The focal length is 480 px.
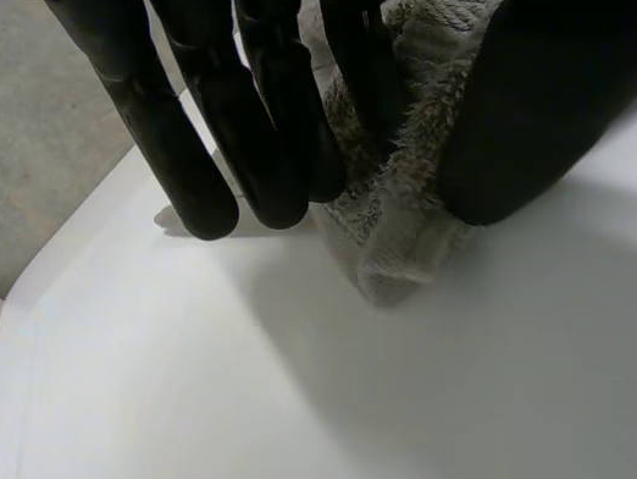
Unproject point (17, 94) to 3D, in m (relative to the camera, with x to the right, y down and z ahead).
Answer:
(-0.288, -0.139, 0.467)

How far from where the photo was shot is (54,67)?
47.2cm

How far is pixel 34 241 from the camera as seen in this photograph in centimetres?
51.5

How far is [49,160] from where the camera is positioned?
0.496m

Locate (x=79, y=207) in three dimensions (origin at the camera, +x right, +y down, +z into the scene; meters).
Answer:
(-0.254, -0.035, 0.520)

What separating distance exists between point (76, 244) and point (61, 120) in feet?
0.474

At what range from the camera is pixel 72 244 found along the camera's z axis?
441mm

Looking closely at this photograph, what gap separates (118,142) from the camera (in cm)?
51.8

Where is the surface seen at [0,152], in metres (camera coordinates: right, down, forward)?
(-0.310, -0.085, 0.476)

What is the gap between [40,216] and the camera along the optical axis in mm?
509

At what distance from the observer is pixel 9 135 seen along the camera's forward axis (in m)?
0.475

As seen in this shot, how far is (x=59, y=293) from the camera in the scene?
0.372m

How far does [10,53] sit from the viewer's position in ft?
1.489
